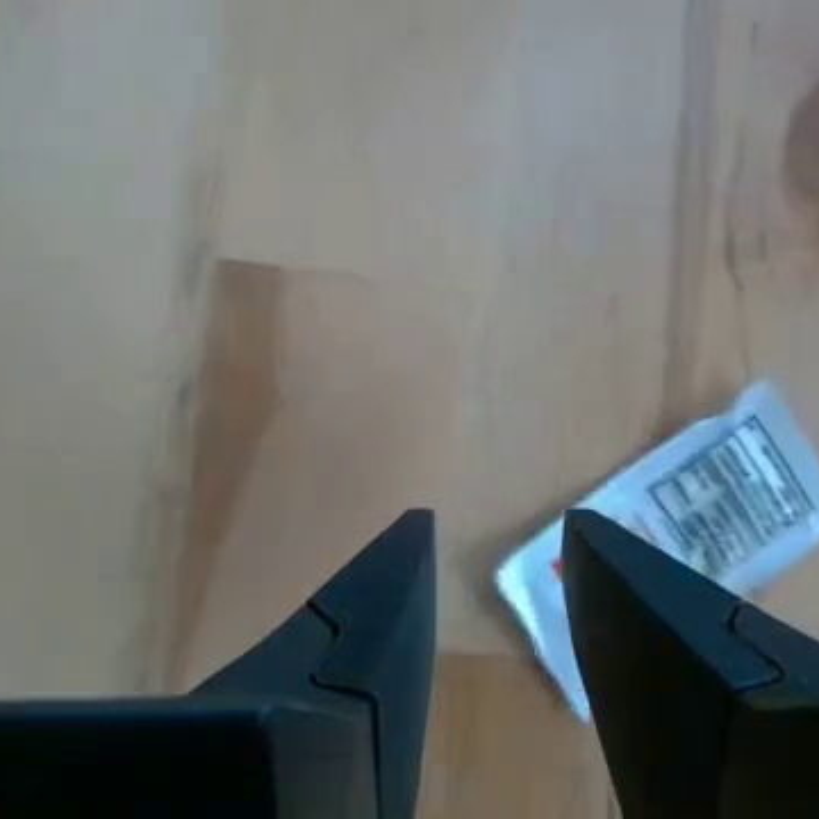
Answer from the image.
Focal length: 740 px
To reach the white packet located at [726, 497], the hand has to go right.
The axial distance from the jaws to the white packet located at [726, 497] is 0.025 m.
